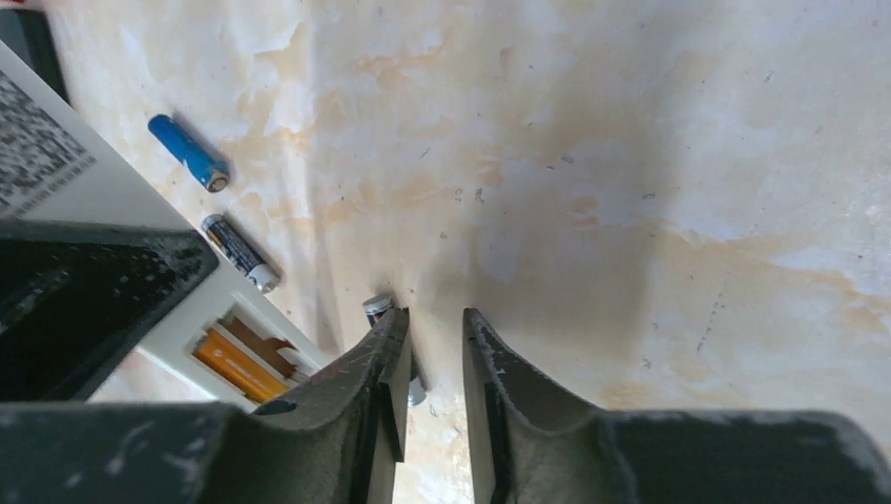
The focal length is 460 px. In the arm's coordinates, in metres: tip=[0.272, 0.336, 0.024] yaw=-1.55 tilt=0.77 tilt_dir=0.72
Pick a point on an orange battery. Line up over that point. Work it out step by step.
Orange battery: pixel (221, 356)
Going straight down, the gripper lands at: (446, 308)
Gap right in the picture ~ -0.056 m
Gap up in the picture ~ -0.013 m
Picture right, in the arm's axes = (cos(yaw), sin(yaw)) = (cos(-1.55), sin(-1.55)) = (0.021, -1.000)
Picture up, in the arm's axes = (-sin(yaw), cos(yaw)) = (1.000, 0.021)
Move = gap right * picture right + gap up * picture up = -0.056 * (0.021, -1.000) + (-0.013) * (1.000, 0.021) = (-0.014, 0.056) m
Target = tip + move = (0.272, 0.336) + (-0.014, 0.056) = (0.258, 0.392) m
Distance to move = sqrt((-0.014)**2 + 0.056**2) = 0.058 m
Lined up already (within 0.02 m)? 0.058 >= 0.02, so no
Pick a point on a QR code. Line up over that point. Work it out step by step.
QR code: pixel (44, 158)
Going straight down, the gripper lands at: (446, 308)
Gap right in the picture ~ -0.060 m
Gap up in the picture ~ 0.053 m
Picture right, in the arm's axes = (cos(yaw), sin(yaw)) = (cos(-1.55), sin(-1.55)) = (0.021, -1.000)
Picture up, in the arm's axes = (-sin(yaw), cos(yaw)) = (1.000, 0.021)
Move = gap right * picture right + gap up * picture up = -0.060 * (0.021, -1.000) + 0.053 * (1.000, 0.021) = (0.052, 0.061) m
Target = tip + move = (0.272, 0.336) + (0.052, 0.061) = (0.324, 0.397) m
Distance to move = sqrt(0.052**2 + 0.061**2) = 0.080 m
Lined up already (within 0.02 m)? 0.080 >= 0.02, so no
